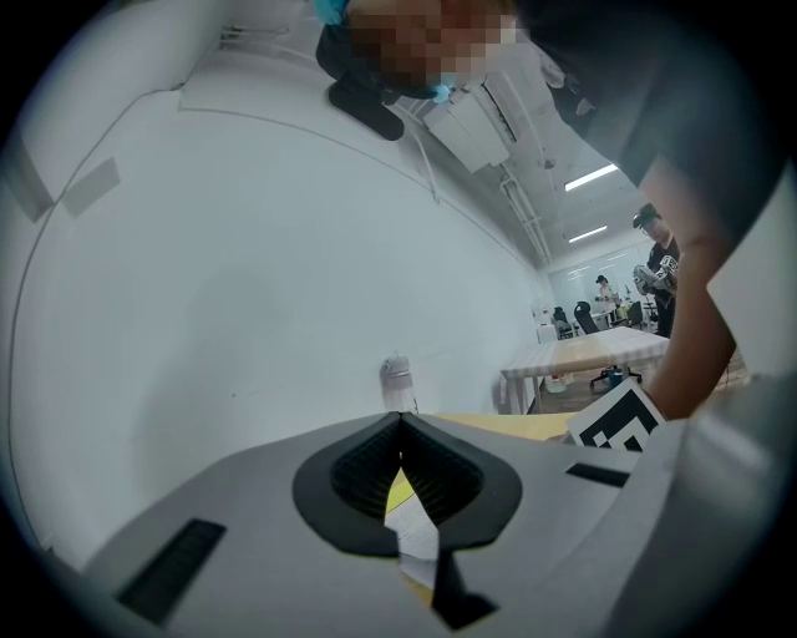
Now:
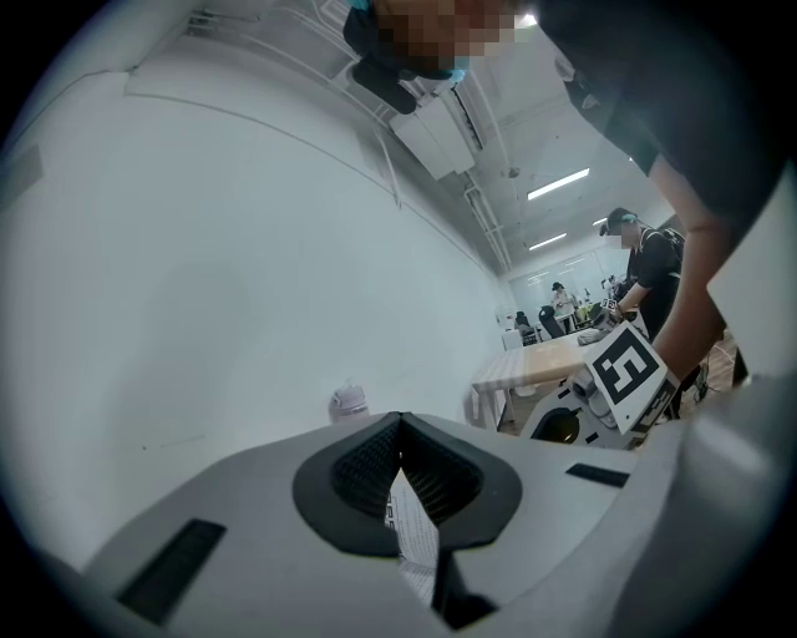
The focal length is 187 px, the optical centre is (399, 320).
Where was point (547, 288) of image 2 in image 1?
[589, 282]
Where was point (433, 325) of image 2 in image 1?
[468, 314]
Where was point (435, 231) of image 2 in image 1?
[471, 224]
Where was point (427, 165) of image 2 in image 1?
[463, 158]
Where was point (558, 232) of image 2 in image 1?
[599, 224]
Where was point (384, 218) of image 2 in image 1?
[424, 215]
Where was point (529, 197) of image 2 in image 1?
[567, 188]
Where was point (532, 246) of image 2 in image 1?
[572, 238]
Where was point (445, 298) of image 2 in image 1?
[479, 289]
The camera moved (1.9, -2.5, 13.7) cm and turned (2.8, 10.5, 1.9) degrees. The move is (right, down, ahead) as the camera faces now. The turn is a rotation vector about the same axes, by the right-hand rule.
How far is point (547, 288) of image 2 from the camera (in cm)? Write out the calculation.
Match in image 1: (589, 282)
Lens distortion: too large to triangulate
Depth ≈ 504.7 cm
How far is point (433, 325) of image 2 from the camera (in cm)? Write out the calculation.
Match in image 1: (468, 314)
Lens distortion: small
With the camera's turn undone = (468, 314) rotated by (-2.8, -10.5, -1.9) degrees = (431, 322)
Shift in y = 322 − 325 = -3 px, too small to triangulate
Depth ≈ 111.4 cm
